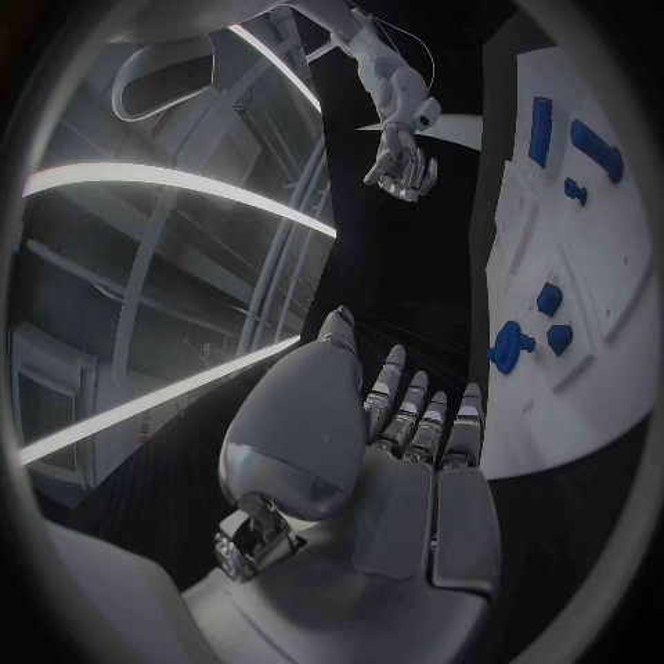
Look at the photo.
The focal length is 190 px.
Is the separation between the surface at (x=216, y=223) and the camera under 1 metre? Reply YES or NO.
NO.
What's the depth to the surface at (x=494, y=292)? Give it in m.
0.248 metres.
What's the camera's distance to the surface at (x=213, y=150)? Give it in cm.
167.9 centimetres.
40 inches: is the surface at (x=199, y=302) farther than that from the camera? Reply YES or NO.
YES.
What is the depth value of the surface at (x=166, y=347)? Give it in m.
1.866 metres.
